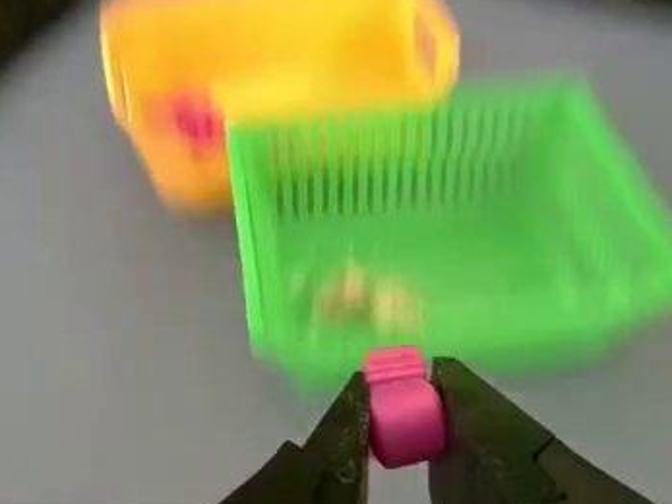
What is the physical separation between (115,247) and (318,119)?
11.0 cm

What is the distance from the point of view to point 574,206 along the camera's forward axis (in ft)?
0.891

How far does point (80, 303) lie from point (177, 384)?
6.0cm

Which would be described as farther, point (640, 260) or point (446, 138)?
point (446, 138)

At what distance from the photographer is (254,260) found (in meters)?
0.211

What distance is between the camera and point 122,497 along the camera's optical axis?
215 mm

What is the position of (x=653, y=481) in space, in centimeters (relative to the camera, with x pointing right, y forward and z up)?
(11.4, 22.5, -8.3)

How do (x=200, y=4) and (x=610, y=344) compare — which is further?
(x=200, y=4)

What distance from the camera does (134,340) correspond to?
0.254 meters

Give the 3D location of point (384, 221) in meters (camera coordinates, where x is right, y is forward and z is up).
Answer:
(0.022, 0.295, 0.014)

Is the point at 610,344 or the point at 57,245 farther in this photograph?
the point at 57,245

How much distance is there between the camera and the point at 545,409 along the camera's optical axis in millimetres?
241

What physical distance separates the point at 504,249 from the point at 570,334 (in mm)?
68

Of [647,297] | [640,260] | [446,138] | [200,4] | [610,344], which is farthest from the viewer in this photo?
[200,4]

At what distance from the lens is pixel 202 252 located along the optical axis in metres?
0.283

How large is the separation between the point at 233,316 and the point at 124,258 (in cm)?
6.0

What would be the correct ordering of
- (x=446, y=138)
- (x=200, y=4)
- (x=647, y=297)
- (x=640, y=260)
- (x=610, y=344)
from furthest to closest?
(x=200, y=4) → (x=446, y=138) → (x=610, y=344) → (x=640, y=260) → (x=647, y=297)

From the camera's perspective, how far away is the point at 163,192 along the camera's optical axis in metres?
0.297

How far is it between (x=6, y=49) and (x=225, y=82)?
0.129 meters

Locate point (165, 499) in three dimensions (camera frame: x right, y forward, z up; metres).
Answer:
(-0.060, 0.215, -0.087)

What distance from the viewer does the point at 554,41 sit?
0.388m

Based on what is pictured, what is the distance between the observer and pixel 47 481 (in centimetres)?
21.7

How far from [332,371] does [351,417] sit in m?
0.134
